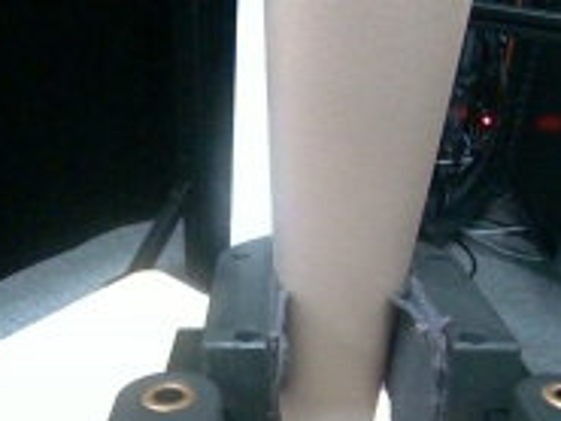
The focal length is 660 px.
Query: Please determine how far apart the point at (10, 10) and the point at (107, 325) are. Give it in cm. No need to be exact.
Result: around 100 centimeters
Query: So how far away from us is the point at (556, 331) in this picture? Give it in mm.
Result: around 1530 millimeters
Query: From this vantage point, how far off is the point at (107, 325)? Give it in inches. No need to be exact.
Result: around 23 inches
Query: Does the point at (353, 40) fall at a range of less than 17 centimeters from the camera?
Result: yes
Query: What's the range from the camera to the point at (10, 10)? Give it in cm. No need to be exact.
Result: around 136 centimeters
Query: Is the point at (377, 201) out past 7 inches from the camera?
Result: no
